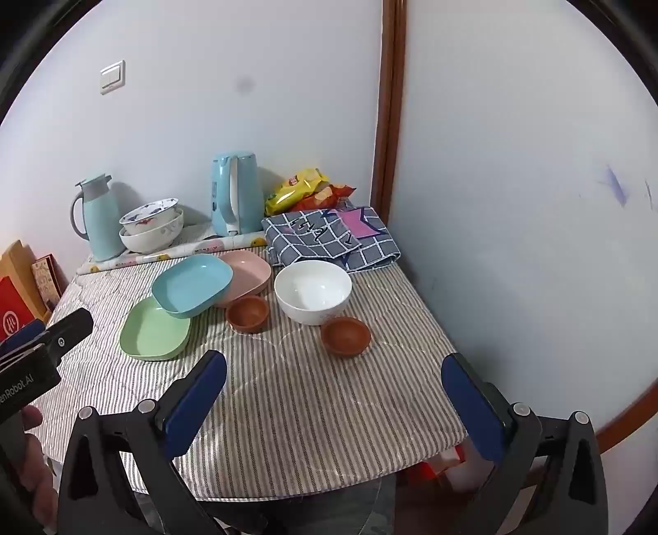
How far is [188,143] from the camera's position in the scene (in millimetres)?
537

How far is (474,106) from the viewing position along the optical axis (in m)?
0.344

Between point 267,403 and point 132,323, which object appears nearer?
point 267,403

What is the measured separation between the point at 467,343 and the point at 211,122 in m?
0.845

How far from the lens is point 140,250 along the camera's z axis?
1.591 ft

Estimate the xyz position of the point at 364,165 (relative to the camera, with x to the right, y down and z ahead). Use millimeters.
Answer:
(93, -358, 731)

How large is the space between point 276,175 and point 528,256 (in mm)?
656

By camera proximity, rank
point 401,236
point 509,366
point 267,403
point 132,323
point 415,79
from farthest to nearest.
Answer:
point 401,236 > point 415,79 > point 509,366 > point 132,323 > point 267,403

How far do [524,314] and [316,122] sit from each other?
2.240 feet

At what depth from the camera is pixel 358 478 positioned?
0.224 meters

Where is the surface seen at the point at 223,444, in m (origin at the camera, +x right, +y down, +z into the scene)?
(-0.134, 0.198, 0.239)

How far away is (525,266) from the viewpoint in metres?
0.329

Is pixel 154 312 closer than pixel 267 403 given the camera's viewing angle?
No

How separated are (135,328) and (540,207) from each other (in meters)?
0.702

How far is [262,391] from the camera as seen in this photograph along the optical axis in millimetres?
304

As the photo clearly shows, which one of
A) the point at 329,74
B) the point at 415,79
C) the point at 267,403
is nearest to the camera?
the point at 267,403

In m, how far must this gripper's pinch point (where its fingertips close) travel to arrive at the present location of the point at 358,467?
0.210

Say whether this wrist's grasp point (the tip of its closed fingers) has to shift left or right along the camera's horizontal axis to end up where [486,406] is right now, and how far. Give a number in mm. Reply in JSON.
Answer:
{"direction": "right", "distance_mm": 51}

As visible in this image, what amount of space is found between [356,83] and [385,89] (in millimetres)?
86

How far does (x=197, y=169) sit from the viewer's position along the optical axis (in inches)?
23.20

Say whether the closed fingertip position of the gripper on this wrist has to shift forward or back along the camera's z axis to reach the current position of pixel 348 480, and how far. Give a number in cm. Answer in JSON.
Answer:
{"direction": "forward", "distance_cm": 9.2}

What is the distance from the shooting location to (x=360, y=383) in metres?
0.324

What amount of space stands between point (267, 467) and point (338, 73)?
2.803 ft

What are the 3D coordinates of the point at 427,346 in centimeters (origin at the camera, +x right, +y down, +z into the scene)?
(15.0, 10.5, 37.8)

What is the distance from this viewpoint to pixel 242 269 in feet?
1.657

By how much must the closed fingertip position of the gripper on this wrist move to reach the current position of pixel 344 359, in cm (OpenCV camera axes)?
(1.4, 7.7, 22.4)

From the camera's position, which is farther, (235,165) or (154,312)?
(235,165)
